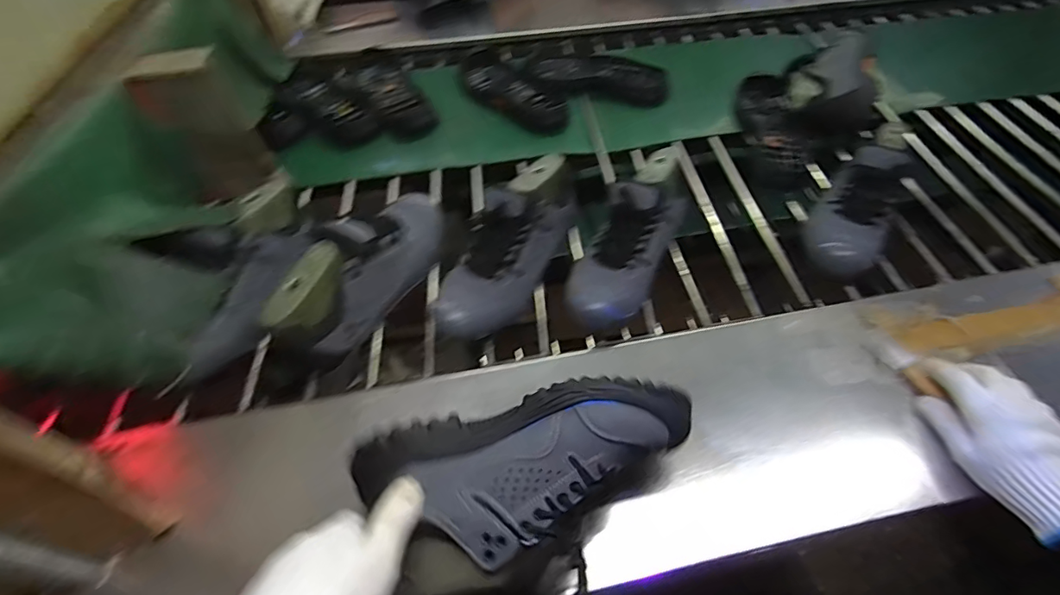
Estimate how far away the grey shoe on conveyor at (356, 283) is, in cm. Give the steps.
Opposite edges: (425, 194), (280, 344)
Physical span across the line of sight ~ 27.0 cm
Span in pixels = sqrt((425 - 280)**2 + (344 - 194)**2) = 209 px
Focal length ~ 510 px
Distance = focal length * physical span / span in pixels = 510 * 27.0 / 209 = 65.9 cm
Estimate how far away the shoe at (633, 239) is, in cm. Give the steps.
Opposite edges: (672, 147), (589, 332)
Physical span across the line of sight ~ 26.1 cm
Span in pixels = sqrt((672 - 589)**2 + (332 - 147)**2) = 203 px
Distance = focal length * physical span / span in pixels = 510 * 26.1 / 203 = 65.6 cm
